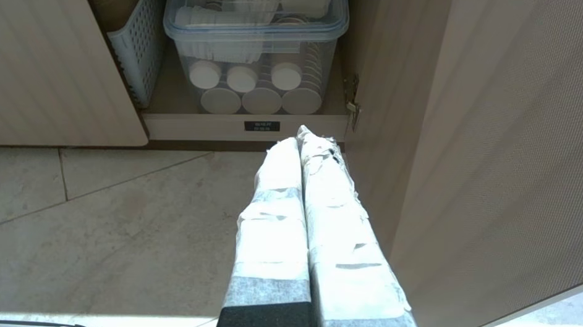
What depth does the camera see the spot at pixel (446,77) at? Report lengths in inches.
Around 15.6 inches.

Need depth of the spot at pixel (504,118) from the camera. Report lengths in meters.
The camera is 0.309 meters from the spot at pixel (504,118).

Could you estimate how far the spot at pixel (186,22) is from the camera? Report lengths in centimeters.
Roughly 66.2 centimeters.

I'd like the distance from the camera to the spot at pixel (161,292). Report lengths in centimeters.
It's about 71.8 centimeters away.

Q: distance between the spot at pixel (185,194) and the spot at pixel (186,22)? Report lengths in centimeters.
35.2 centimeters or so.

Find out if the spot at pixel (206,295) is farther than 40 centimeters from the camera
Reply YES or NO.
YES.

